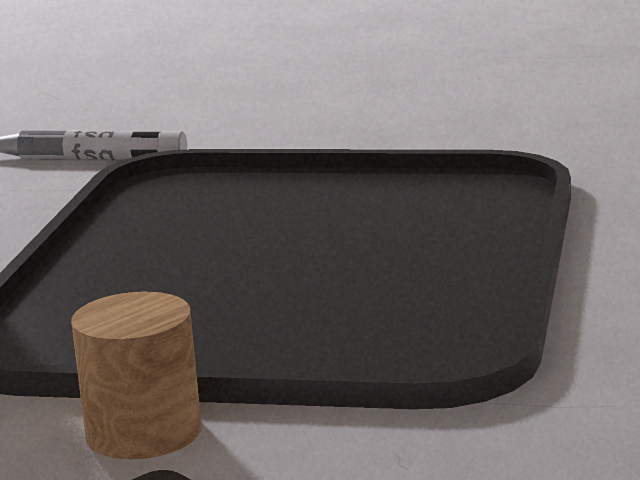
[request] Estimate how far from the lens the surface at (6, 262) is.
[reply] About 916 millimetres.
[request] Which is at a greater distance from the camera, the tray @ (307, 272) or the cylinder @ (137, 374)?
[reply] The tray.
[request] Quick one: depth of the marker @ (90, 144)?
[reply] About 1065 millimetres.
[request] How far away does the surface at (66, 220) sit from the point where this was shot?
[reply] About 941 millimetres.
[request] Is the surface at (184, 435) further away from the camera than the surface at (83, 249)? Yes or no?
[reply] No.
